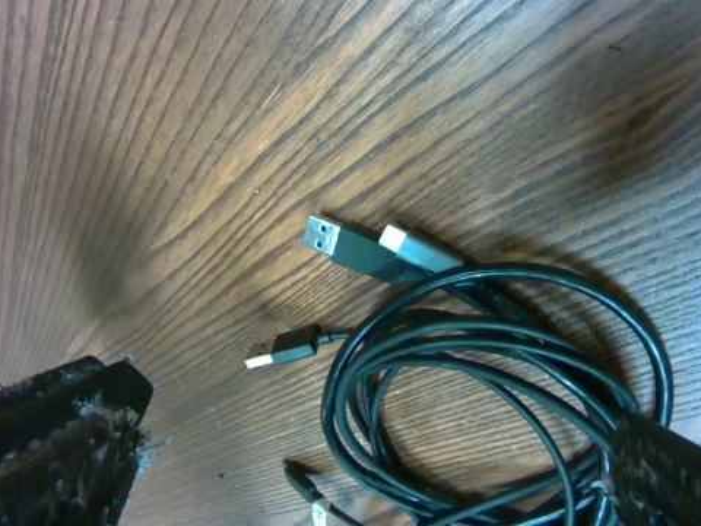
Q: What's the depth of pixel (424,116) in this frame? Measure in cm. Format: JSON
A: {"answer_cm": 14.0}
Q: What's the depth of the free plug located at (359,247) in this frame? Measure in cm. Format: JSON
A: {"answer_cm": 16.3}
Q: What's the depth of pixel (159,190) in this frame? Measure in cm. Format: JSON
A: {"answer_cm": 21.3}
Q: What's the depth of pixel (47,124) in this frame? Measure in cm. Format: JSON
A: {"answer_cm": 23.1}
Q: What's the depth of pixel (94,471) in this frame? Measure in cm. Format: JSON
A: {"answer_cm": 8.0}
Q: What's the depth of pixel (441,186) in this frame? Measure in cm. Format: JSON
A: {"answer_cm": 14.8}
